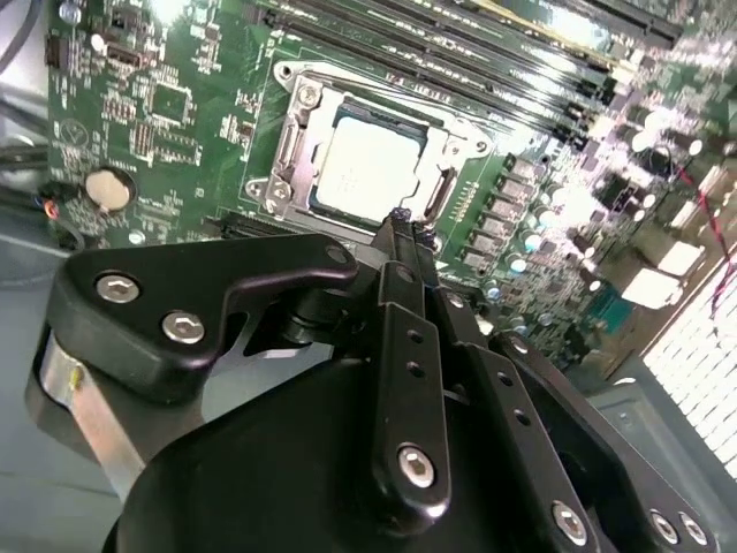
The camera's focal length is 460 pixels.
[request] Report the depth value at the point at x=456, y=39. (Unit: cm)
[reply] 18.7 cm.
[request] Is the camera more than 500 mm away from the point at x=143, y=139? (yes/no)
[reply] No
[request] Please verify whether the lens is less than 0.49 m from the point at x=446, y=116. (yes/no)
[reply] Yes
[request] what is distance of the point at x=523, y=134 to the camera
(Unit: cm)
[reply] Approximately 20.9 cm.
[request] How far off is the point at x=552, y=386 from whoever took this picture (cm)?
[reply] Approximately 10.7 cm.
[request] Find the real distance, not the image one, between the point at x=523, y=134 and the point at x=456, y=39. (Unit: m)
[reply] About 0.052 m.
